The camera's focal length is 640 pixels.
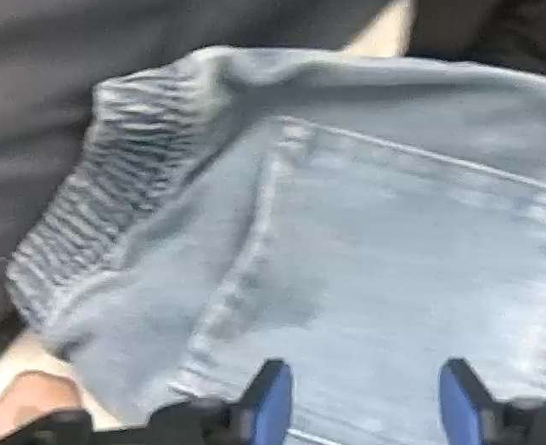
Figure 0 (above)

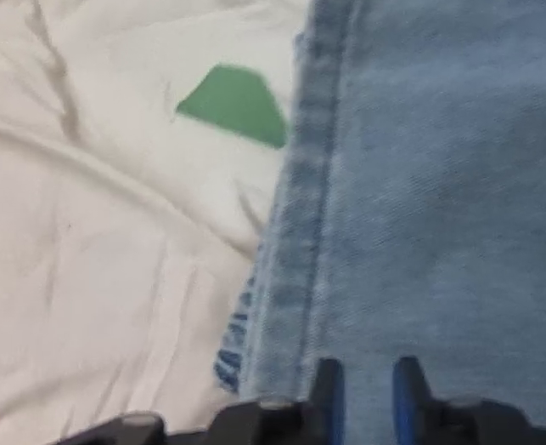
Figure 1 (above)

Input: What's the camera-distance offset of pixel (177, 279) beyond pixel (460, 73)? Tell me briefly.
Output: 0.041 m.
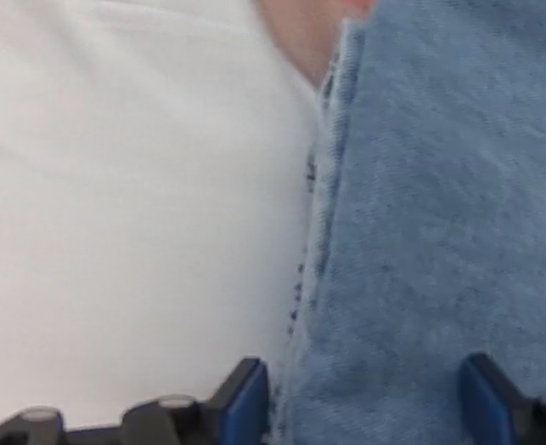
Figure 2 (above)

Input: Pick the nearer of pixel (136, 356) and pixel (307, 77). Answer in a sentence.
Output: Pixel (136, 356) is closer to the camera.
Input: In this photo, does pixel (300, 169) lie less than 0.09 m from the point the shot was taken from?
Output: no
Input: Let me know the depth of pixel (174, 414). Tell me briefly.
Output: 0.099 m from the camera.
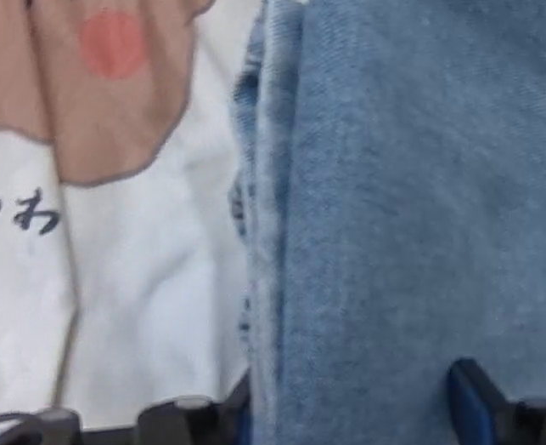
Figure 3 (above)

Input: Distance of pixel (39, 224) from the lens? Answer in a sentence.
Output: The depth is 0.237 m.
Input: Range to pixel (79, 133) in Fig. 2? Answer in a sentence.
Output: Its depth is about 0.176 m.
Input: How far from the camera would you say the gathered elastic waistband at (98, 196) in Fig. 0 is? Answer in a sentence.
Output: That's 0.296 m.
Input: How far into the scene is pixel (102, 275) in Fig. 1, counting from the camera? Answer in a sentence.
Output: I'd estimate 0.270 m.
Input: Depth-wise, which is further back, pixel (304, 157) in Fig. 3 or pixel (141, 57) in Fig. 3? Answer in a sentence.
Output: Pixel (141, 57) in Fig. 3 is more distant.
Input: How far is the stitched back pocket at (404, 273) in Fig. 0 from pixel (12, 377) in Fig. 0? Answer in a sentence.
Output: It comes to 0.207 m.
